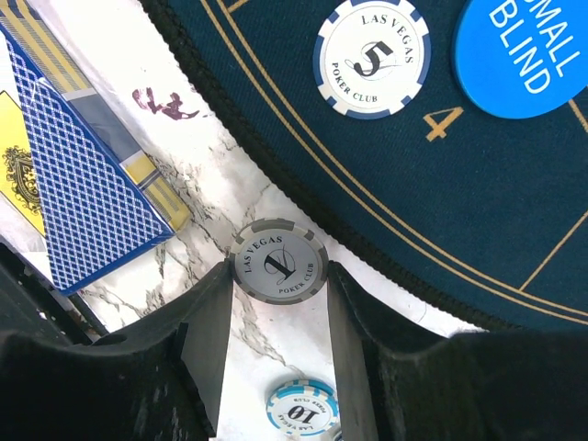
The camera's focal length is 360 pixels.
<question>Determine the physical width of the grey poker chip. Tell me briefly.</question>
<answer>About 1.5 in across.</answer>
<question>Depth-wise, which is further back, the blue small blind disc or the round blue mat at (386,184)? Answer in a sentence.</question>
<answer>My answer is the round blue mat.</answer>
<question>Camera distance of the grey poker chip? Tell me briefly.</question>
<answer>Estimated at 5.7 in.</answer>
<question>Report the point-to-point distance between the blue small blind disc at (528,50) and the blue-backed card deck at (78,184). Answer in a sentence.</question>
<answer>It comes to 6.4 in.</answer>
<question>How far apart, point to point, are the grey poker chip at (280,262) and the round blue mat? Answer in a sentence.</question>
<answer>It's about 2.1 in.</answer>
